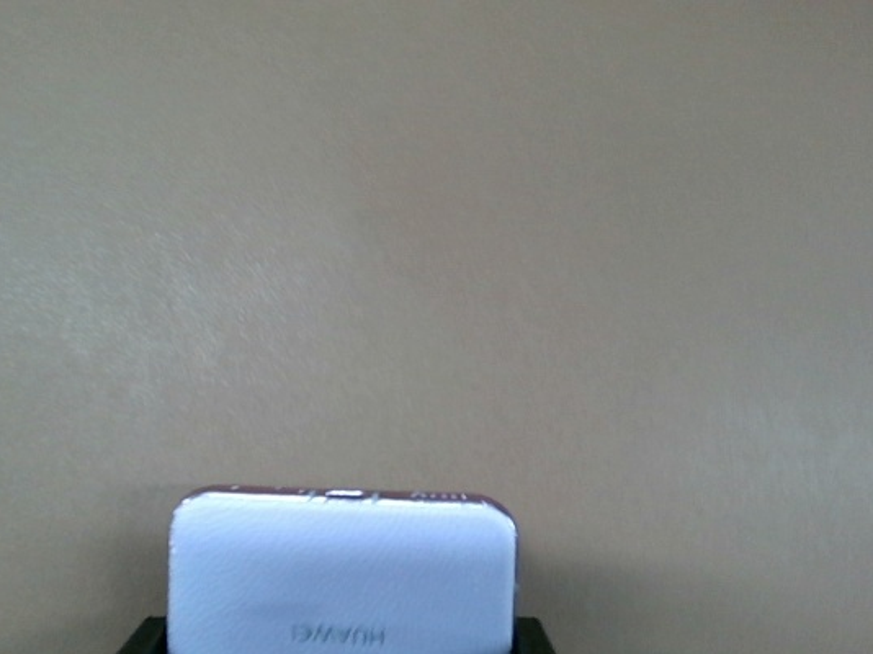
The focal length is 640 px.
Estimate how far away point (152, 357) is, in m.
0.160
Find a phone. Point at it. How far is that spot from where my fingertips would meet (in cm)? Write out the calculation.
Where the fingertips would meet: at (343, 639), depth ~ 16.4 cm
Phone: at (339, 620), depth ~ 13.0 cm
Ahead = object depth - fingertip depth = 13.0 - 16.4 = -3.4 cm
Right of the fingertips ~ 0.1 cm
Down from the fingertips ~ -1.7 cm
Distance = sqrt(ahead**2 + right**2 + down**2) = sqrt((-3.4)**2 + 0.1**2 + (-1.7)**2) = 3.8 cm
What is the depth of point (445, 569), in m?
0.130
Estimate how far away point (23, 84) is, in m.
0.162
